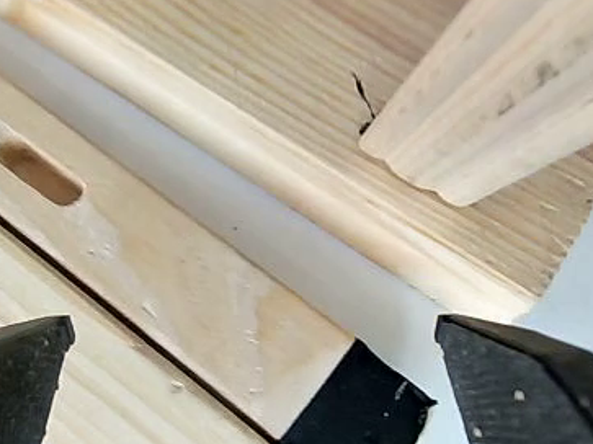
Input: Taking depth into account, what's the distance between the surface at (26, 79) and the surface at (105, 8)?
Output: Approximately 3.9 centimetres.
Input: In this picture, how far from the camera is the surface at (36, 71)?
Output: Maybe 17.8 centimetres.
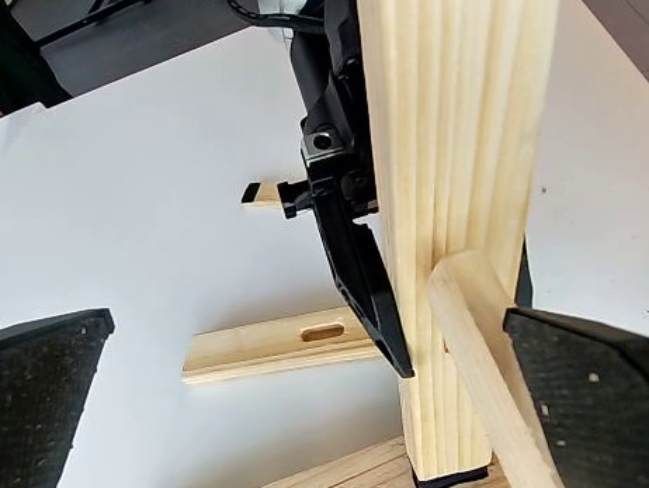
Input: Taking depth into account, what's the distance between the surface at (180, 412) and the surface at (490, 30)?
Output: Approximately 29.5 centimetres.
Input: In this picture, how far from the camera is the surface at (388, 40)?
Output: Maybe 9.1 centimetres.
